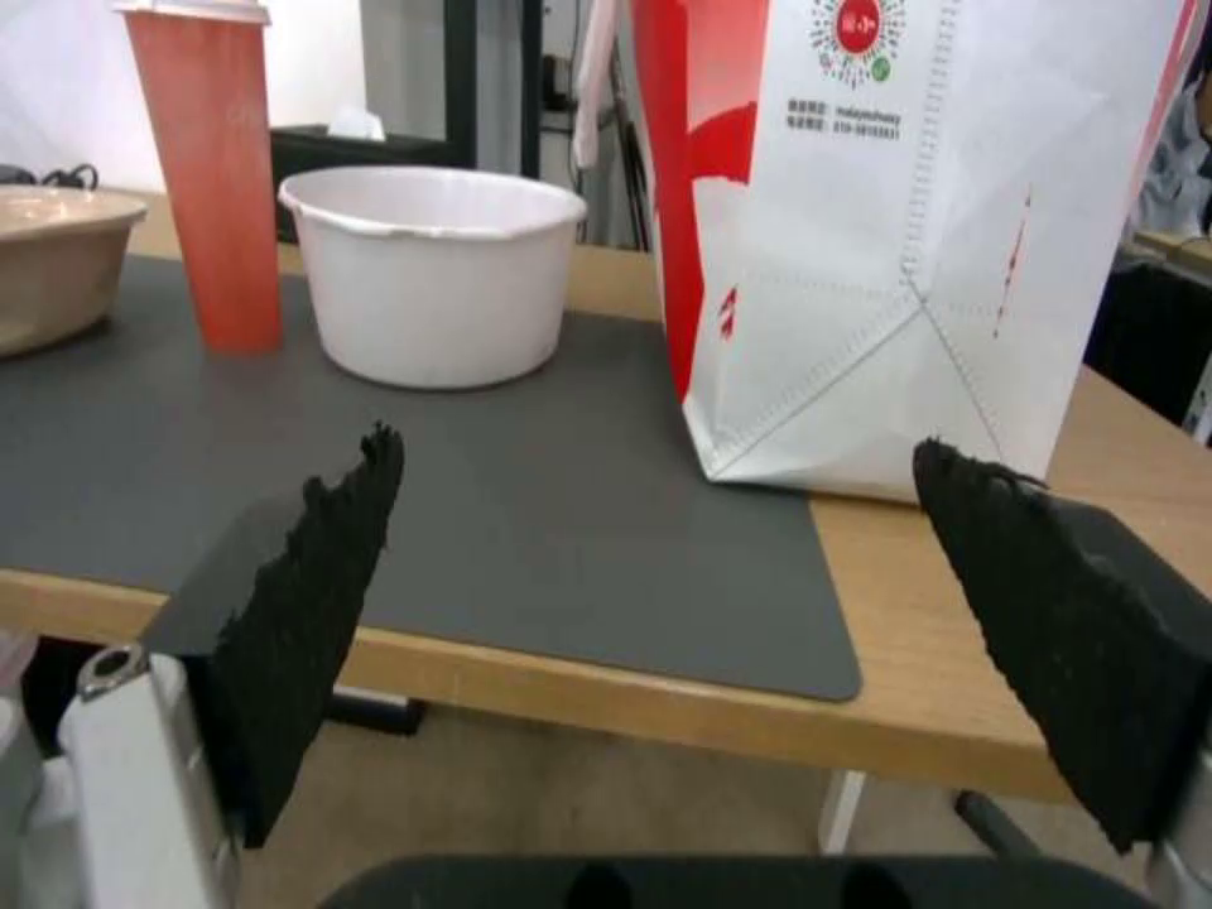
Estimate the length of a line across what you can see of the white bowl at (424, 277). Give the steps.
Actual span ≈ 18.3 cm
Endpoints: (308, 277), (566, 277)
Span in the image = 566 − 308 = 258 px
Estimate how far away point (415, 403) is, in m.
0.432
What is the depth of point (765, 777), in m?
1.259
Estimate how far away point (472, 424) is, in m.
0.417
